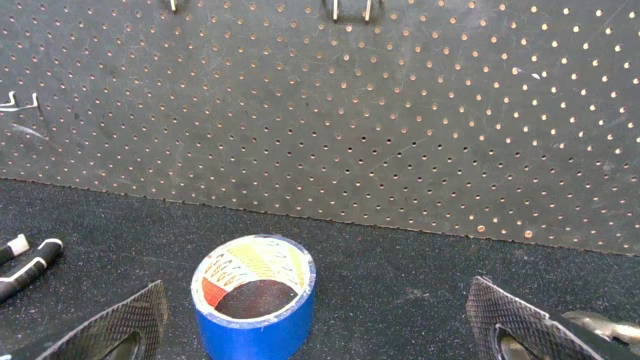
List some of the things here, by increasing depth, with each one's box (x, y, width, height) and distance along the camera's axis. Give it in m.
- blue tape roll: [191, 235, 125, 125]; 0.220 m
- silver metal tool: [563, 311, 77, 44]; 0.256 m
- black cylindrical handle: [0, 239, 63, 64]; 0.279 m
- black pegboard: [0, 0, 640, 254]; 0.307 m

